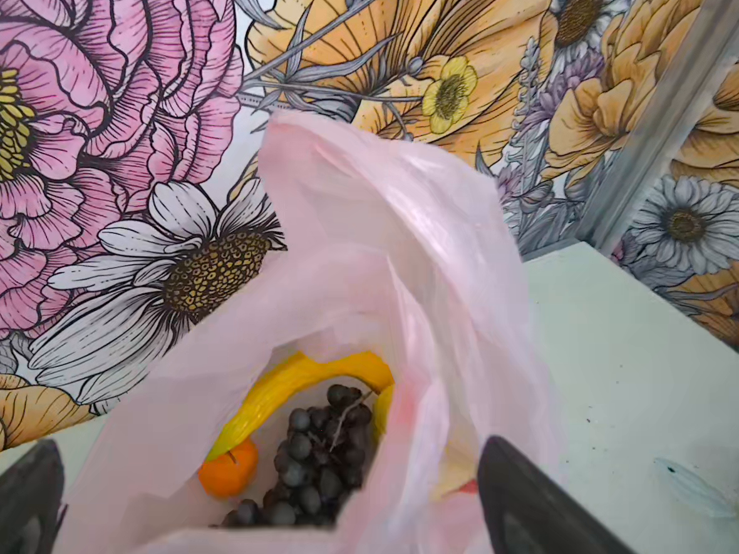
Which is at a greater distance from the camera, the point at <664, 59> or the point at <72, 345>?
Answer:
Probably the point at <664, 59>.
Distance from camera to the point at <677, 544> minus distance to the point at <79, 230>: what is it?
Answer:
The point at <677, 544> is 15.7 cm farther back.
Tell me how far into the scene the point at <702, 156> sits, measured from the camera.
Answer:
I'd say 62.1 cm.
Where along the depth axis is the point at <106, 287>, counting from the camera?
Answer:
Approximately 31.1 cm.
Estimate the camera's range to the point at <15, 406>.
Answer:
33.0 cm.
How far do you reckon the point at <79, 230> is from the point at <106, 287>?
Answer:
roughly 5.9 cm
